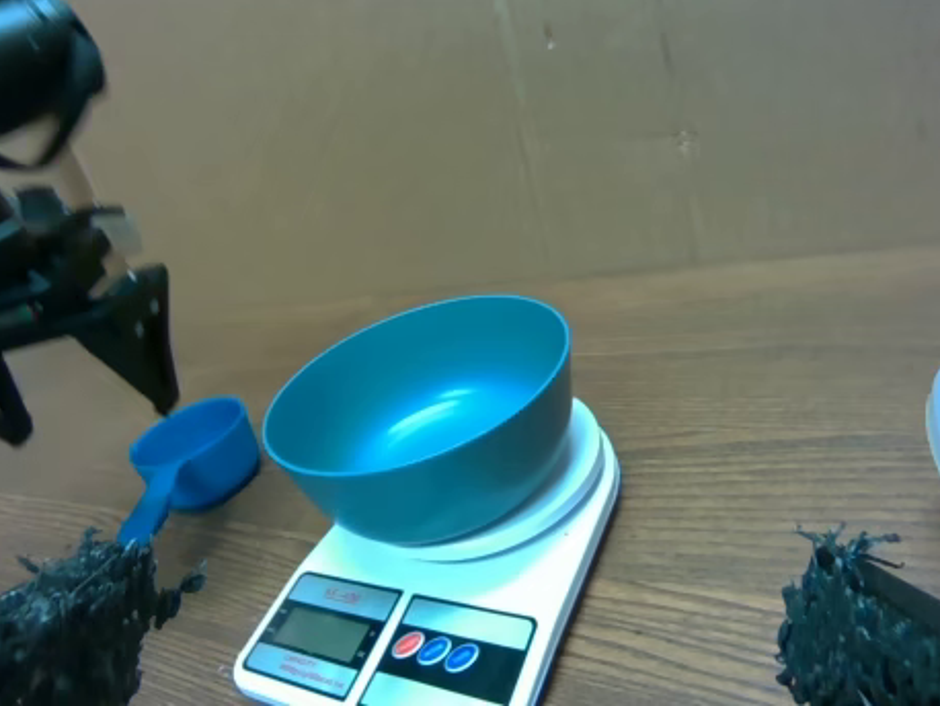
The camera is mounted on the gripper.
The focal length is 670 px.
In this image, is the round deep blue plastic bowl narrower than 30 cm? Answer in JSON. Answer: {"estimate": true}
Which of these is closer to the viewer: the round deep blue plastic bowl or the scale? Answer in JSON. Answer: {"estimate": "scale"}
